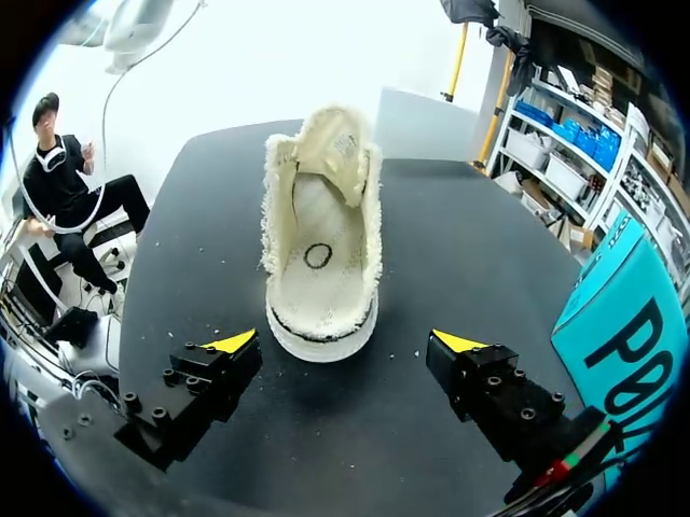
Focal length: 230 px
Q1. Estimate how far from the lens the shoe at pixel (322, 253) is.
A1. about 196 mm

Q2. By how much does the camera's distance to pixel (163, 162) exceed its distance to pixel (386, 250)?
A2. about 857 mm

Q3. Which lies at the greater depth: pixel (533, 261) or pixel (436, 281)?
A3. pixel (533, 261)

